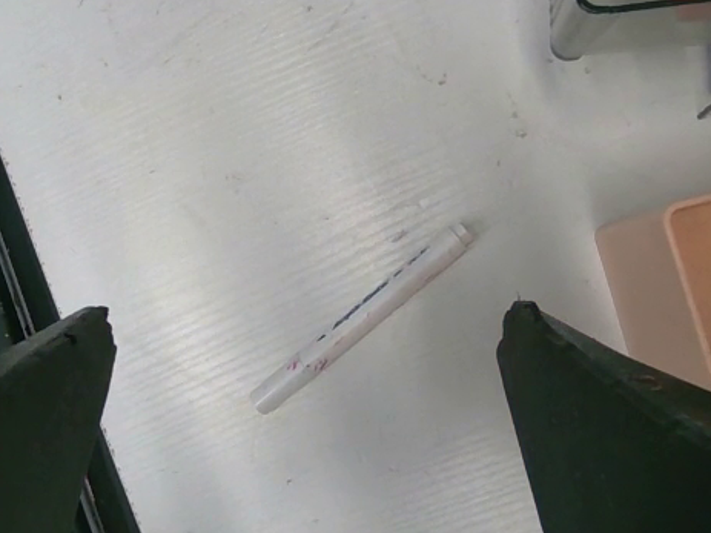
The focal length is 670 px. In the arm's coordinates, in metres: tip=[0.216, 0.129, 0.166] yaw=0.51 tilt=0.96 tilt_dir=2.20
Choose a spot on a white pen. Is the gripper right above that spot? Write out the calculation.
White pen: at (452, 241)
Where the gripper would land: (369, 307)
Offset right in the image ≈ 0.037 m
Offset up in the image ≈ 0.029 m
Image right, in the arm's axes = (cos(yaw), sin(yaw)) = (cos(0.51), sin(0.51)) = (0.873, 0.488)
Image up, in the arm's axes = (-sin(yaw), cos(yaw)) = (-0.488, 0.873)
Move = offset right × image right + offset up × image up = 0.037 × (0.873, 0.488) + 0.029 × (-0.488, 0.873) = (0.018, 0.043) m
Goal = tip + move = (0.216, 0.129) + (0.018, 0.043) = (0.234, 0.172) m
Distance to move = √(0.018² + 0.043²) = 0.047 m
Lined up (within 0.02 m)? 0.047 ≥ 0.02, so no
